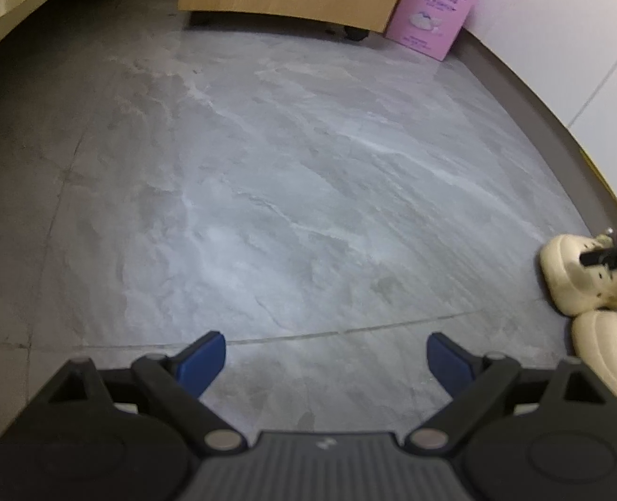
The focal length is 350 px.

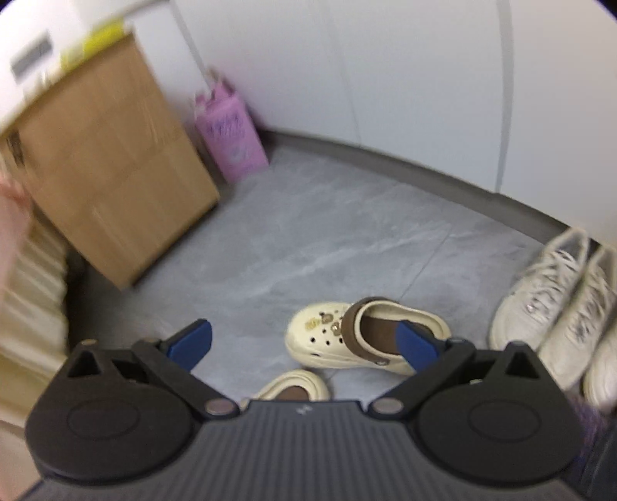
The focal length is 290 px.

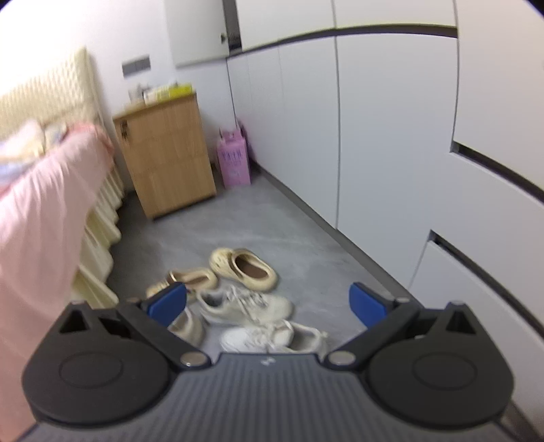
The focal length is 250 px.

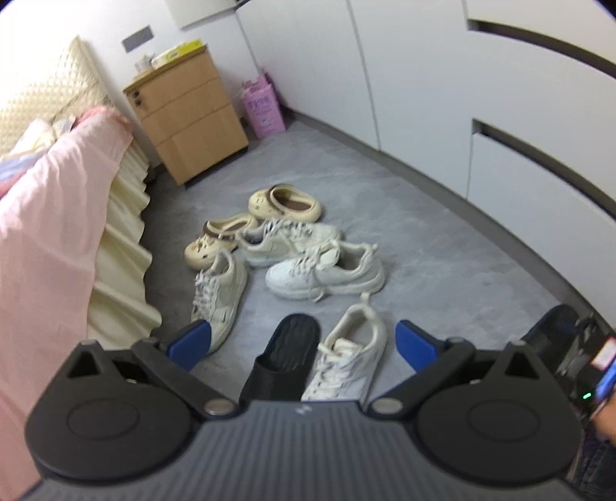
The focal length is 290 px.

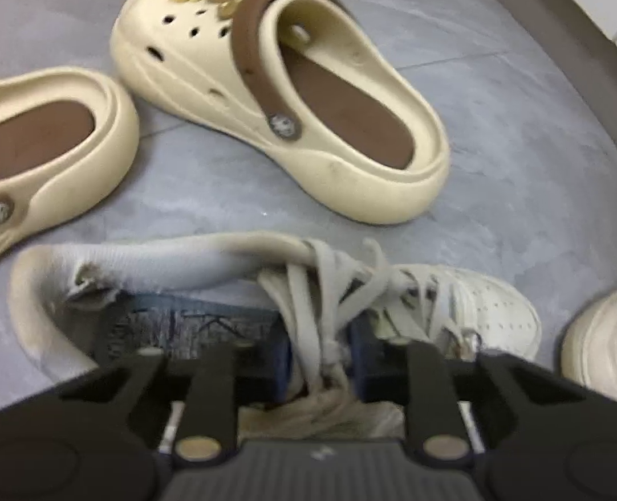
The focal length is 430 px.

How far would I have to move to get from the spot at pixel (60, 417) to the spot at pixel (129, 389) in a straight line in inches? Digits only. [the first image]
1.0
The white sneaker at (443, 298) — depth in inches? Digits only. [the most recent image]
7.5
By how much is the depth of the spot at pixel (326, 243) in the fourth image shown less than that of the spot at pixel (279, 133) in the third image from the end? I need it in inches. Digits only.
16.0
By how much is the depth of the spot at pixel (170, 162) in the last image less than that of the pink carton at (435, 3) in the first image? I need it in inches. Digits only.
13.7
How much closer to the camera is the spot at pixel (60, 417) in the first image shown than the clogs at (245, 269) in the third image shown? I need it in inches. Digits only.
31.6
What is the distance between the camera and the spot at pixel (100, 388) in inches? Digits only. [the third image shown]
1.6
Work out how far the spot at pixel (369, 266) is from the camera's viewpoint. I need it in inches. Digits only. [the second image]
20.3
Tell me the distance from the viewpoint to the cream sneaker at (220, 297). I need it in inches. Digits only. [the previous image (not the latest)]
26.6
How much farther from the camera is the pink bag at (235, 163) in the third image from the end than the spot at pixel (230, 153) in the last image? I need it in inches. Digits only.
43.3
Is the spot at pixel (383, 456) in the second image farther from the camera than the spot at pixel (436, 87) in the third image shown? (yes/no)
no
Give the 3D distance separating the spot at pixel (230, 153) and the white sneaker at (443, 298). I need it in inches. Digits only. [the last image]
6.7
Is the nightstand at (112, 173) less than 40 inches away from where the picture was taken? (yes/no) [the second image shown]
yes
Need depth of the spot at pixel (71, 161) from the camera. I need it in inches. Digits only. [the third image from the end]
25.7
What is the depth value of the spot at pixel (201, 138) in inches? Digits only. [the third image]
44.7
